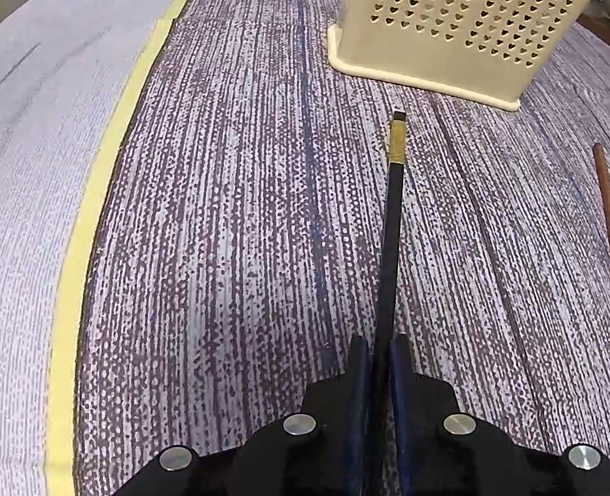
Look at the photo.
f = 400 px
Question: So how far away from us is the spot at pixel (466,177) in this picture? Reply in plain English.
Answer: Measured from the camera, the spot at pixel (466,177) is 7.2 in away.

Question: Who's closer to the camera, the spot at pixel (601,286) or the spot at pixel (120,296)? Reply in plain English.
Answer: Between the spot at pixel (601,286) and the spot at pixel (120,296), the one more in the foreground is the spot at pixel (120,296).

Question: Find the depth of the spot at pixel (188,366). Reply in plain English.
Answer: Along the camera's viewing axis, the spot at pixel (188,366) is 4.7 in out.

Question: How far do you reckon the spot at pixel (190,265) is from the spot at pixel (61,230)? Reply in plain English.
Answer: Taking depth into account, the spot at pixel (190,265) and the spot at pixel (61,230) are 2.2 in apart.

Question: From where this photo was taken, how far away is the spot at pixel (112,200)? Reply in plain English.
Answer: The estimated depth of the spot at pixel (112,200) from the camera is 5.8 in.

